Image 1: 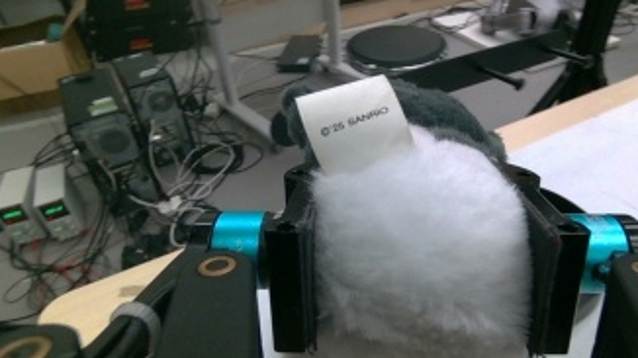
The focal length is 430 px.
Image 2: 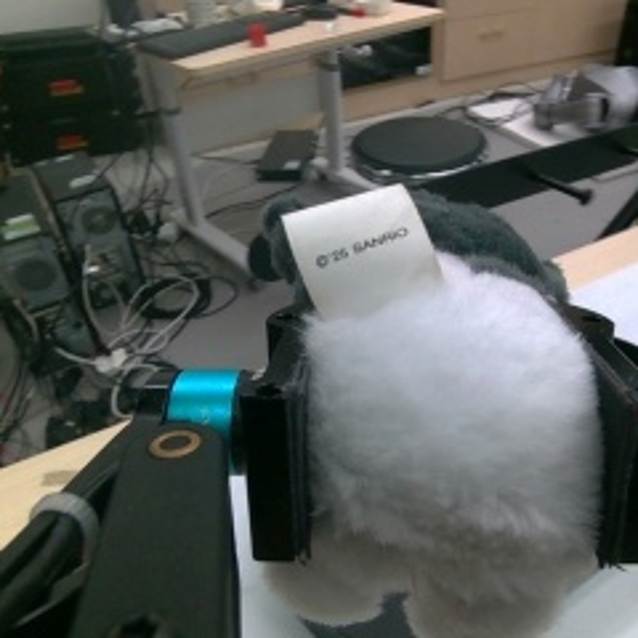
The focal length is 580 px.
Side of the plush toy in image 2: right.
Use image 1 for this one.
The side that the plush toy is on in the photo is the right.
